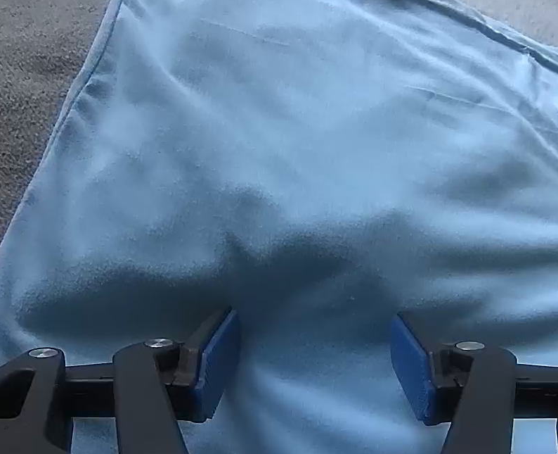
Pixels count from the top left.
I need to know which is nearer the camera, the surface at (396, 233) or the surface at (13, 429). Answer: Between the surface at (13, 429) and the surface at (396, 233), the nearer to the camera turns out to be the surface at (13, 429).
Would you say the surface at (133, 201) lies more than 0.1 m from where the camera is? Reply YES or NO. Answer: YES.
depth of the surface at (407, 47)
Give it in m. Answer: The distance from the camera to the surface at (407, 47) is 0.255 m.
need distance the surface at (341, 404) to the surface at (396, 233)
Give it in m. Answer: The estimated distance from the surface at (396, 233) to the surface at (341, 404) is 0.066 m.
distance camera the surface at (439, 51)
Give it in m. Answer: From the lens, the surface at (439, 51) is about 0.266 m away.
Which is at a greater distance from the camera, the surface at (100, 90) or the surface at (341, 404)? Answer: Of the pair the surface at (100, 90) and the surface at (341, 404), the one farther out is the surface at (100, 90).
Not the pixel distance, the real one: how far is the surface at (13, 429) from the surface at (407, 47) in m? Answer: The distance separating the surface at (13, 429) and the surface at (407, 47) is roughly 0.247 m.
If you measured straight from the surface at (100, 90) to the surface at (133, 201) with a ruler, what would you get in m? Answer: The vector from the surface at (100, 90) to the surface at (133, 201) has a length of 0.057 m.
